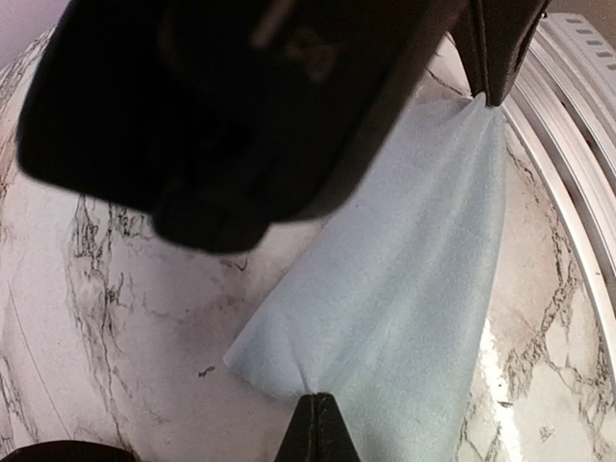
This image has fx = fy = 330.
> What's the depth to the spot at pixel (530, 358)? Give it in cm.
9.3 centimetres
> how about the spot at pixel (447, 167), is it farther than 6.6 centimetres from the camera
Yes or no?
Yes
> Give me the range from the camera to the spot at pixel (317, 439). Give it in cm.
6.8 centimetres
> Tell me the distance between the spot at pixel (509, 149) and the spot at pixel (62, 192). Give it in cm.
23.4 centimetres
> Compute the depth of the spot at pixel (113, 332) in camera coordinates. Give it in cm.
12.1 centimetres
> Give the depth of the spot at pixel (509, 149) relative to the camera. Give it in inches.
4.6 inches
